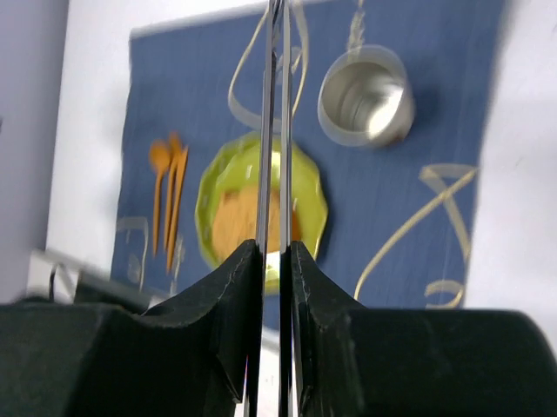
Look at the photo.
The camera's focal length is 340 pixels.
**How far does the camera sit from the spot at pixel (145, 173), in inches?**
21.7 inches

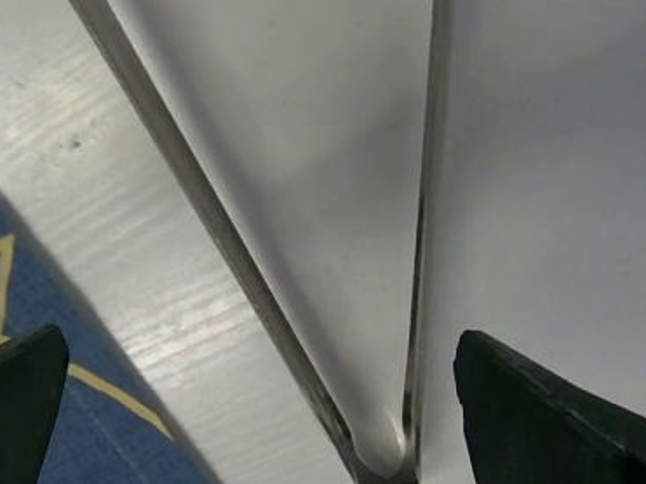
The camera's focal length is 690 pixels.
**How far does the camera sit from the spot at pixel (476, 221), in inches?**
8.2 inches

